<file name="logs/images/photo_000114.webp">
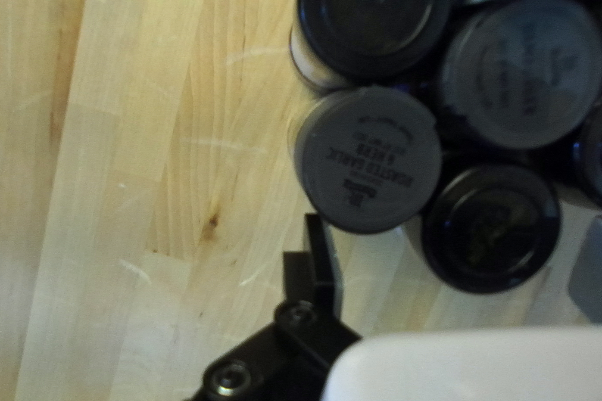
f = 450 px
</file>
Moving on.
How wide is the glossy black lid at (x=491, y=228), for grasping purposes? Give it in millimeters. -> 44
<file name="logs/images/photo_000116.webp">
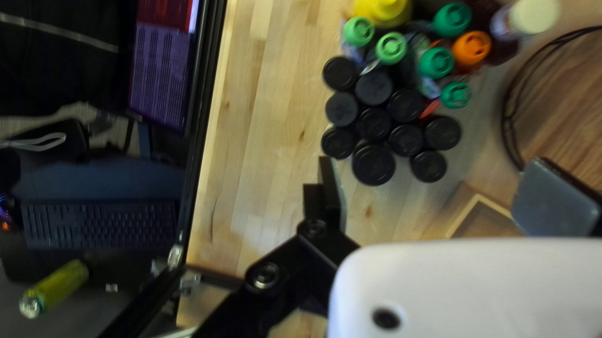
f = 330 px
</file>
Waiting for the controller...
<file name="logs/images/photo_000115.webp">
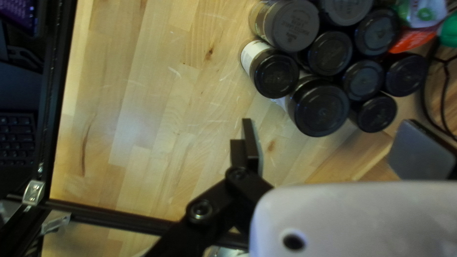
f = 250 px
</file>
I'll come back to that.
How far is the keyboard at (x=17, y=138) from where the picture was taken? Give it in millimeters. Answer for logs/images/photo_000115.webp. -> 541
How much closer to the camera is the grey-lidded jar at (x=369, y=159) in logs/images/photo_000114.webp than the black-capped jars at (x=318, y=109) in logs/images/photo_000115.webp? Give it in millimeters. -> 102
